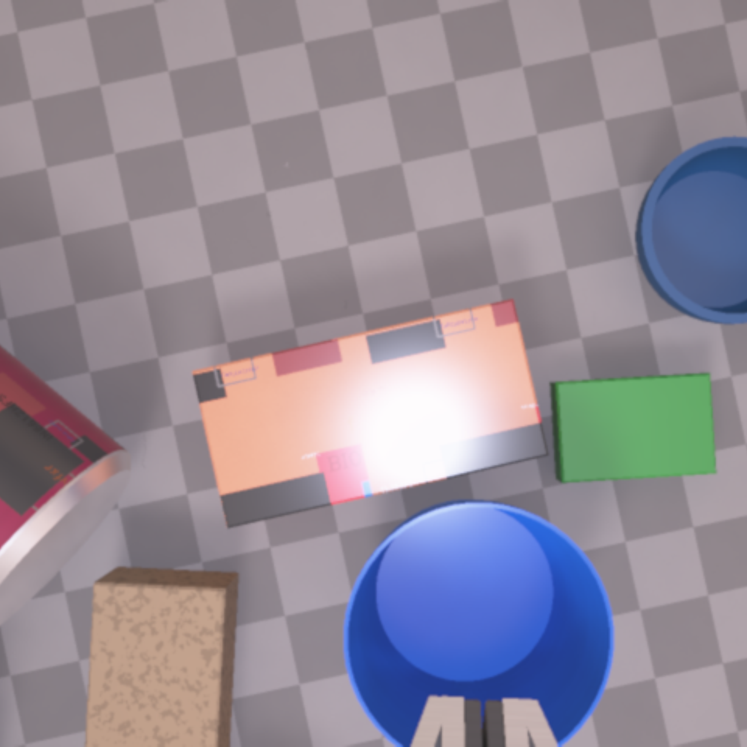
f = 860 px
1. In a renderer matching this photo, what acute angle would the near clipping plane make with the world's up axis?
88 deg.
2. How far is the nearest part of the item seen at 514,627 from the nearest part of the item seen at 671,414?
1.7 centimeters.
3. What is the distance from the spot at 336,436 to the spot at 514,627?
9.4 centimeters.
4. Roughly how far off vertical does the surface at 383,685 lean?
7 deg.
